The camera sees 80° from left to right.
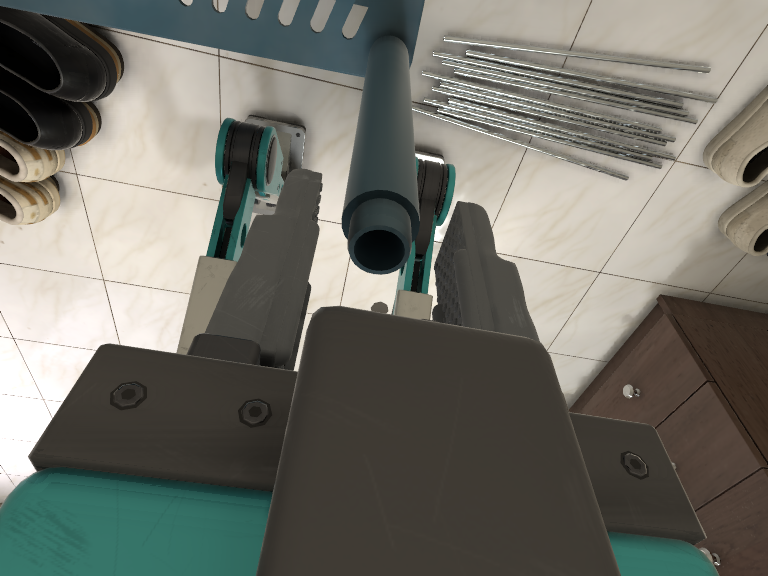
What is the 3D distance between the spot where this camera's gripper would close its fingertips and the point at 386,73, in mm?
123

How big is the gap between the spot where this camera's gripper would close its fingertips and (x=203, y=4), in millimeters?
238

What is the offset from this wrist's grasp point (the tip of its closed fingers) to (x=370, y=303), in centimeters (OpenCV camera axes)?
(-3.5, 6.3, 104.1)

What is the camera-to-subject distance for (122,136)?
912mm

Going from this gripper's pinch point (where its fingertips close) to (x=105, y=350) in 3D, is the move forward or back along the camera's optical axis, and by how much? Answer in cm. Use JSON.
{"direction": "back", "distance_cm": 8.7}

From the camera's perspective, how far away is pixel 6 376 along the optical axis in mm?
1437

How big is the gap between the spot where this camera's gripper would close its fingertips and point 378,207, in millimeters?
11

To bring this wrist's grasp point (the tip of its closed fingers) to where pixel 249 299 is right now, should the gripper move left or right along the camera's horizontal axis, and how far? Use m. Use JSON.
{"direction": "left", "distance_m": 0.028}

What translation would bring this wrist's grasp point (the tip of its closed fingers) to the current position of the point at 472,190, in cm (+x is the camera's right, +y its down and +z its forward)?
(18.8, -18.4, 81.8)

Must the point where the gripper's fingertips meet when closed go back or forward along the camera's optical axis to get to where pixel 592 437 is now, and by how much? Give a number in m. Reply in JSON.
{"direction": "back", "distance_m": 0.080}

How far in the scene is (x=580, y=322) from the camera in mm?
1227

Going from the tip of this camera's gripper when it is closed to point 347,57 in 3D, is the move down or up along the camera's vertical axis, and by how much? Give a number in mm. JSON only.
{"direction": "up", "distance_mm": 134}

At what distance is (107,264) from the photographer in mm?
1129

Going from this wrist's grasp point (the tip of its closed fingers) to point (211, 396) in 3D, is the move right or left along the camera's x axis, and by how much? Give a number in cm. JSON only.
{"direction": "left", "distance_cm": 2.5}

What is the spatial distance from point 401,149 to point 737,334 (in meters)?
1.25

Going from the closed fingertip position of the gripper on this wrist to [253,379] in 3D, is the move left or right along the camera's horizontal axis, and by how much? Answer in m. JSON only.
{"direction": "left", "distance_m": 0.020}

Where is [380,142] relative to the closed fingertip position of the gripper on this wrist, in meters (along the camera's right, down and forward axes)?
(-0.001, -0.033, 0.020)

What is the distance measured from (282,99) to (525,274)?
67.7 centimetres

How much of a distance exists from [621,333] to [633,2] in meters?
0.81

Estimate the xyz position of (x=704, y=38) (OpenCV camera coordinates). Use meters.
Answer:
(0.542, -0.422, 0.776)
